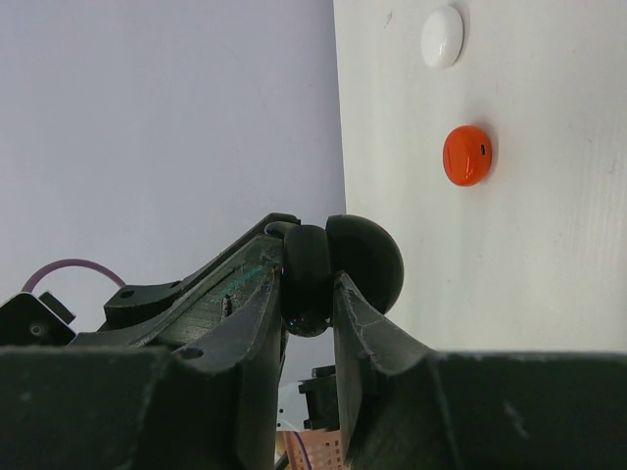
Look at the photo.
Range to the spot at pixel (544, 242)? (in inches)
Roughly 9.9 inches from the viewpoint.
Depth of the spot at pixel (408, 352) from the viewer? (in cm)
Its depth is about 7.3 centimetres.
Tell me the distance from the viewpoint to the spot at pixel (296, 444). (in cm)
Roughly 77.4 centimetres.
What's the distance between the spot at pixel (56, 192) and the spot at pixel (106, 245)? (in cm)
About 13.3 centimetres, straight-line.
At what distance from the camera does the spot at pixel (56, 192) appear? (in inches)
It's 28.5 inches away.
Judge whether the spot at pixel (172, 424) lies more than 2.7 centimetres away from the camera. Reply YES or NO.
YES.
